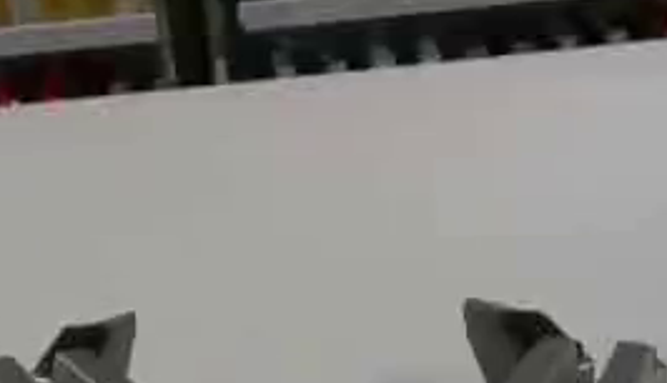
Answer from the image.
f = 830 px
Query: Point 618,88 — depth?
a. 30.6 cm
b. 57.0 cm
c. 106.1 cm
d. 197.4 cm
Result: b. 57.0 cm
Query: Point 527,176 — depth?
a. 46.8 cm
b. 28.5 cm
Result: a. 46.8 cm
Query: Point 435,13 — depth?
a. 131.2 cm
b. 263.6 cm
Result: a. 131.2 cm
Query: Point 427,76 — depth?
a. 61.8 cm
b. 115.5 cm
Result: a. 61.8 cm
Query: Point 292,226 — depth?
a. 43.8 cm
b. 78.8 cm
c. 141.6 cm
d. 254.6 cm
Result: a. 43.8 cm
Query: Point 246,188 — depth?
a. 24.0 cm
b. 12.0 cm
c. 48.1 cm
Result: c. 48.1 cm
